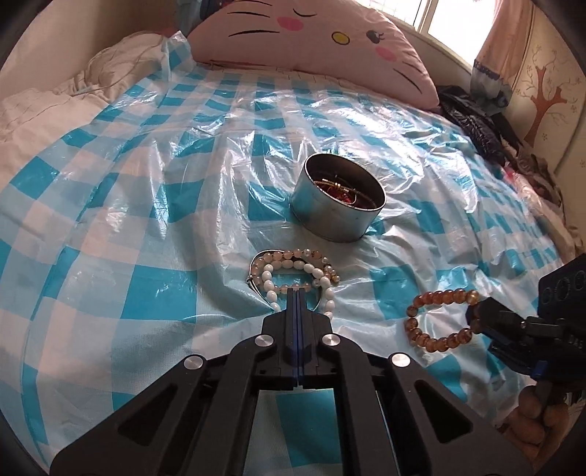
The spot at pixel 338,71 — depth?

Depth: 68.5 centimeters.

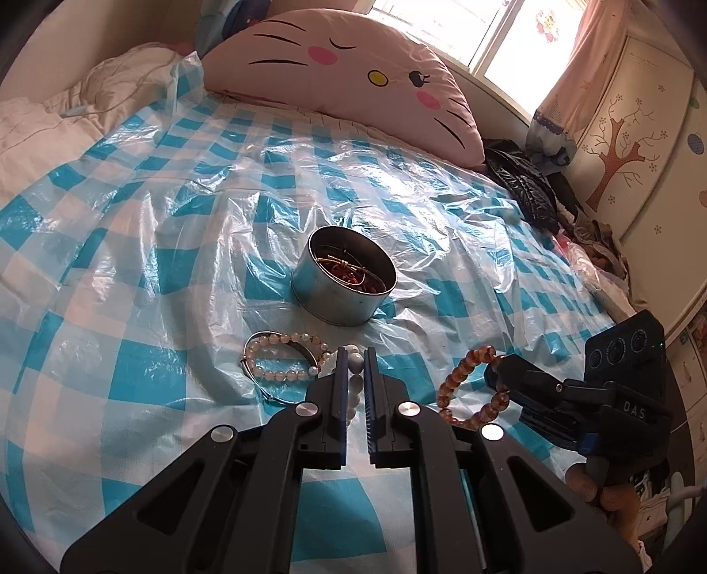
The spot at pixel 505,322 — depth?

Depth: 34.8 centimeters.

